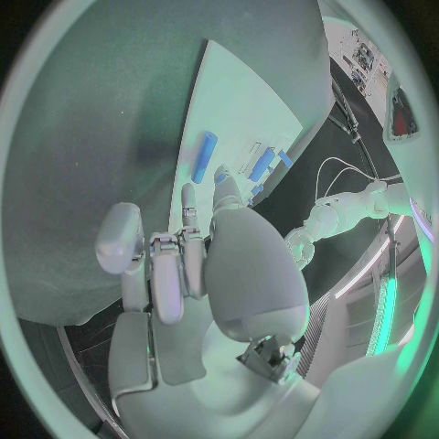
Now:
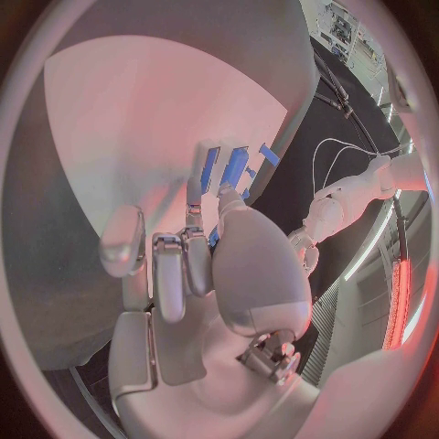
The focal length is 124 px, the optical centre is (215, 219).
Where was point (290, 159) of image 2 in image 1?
[298, 169]
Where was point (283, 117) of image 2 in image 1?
[299, 131]
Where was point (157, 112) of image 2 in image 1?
[242, 111]
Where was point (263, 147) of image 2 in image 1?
[281, 152]
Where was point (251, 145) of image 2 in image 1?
[276, 148]
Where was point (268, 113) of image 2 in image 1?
[289, 127]
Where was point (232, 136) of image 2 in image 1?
[266, 138]
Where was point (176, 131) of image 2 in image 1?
[244, 124]
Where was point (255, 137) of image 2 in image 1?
[279, 142]
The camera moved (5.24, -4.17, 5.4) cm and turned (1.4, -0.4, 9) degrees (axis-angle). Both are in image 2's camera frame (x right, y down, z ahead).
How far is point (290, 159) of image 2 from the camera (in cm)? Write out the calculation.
Match in image 1: (298, 169)
Lens distortion: too large to triangulate
Depth ≈ 61.9 cm
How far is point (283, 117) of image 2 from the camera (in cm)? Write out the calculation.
Match in image 1: (299, 131)
Lens distortion: too large to triangulate
Depth ≈ 23.5 cm
